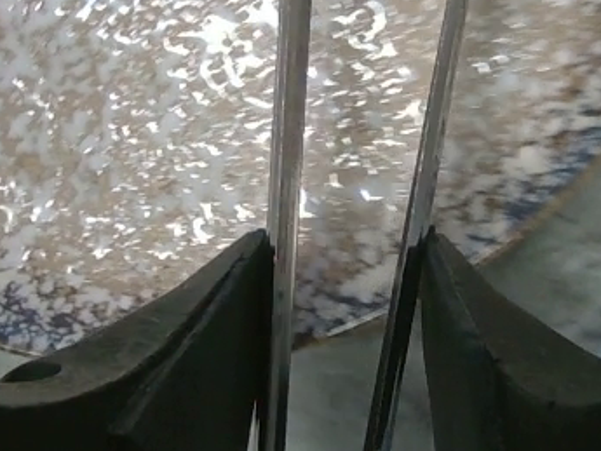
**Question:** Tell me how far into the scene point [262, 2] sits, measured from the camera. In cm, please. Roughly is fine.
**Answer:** About 17 cm

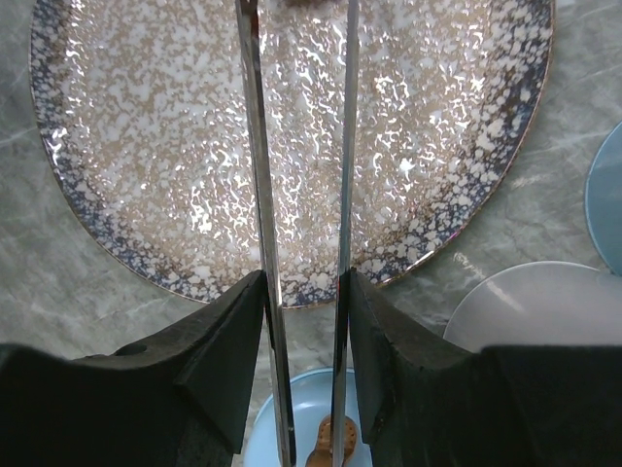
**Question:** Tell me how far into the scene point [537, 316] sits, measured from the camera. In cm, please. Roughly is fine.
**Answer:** About 19 cm

